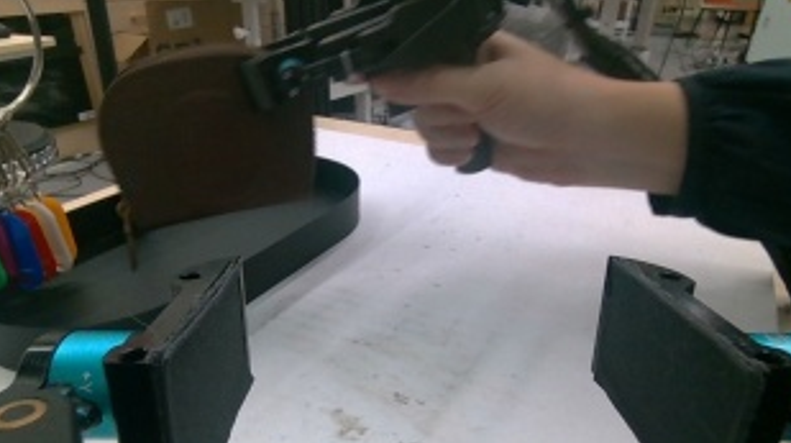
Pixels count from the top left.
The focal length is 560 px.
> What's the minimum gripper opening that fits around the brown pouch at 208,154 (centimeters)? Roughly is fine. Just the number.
11
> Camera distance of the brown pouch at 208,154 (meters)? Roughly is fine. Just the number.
0.29
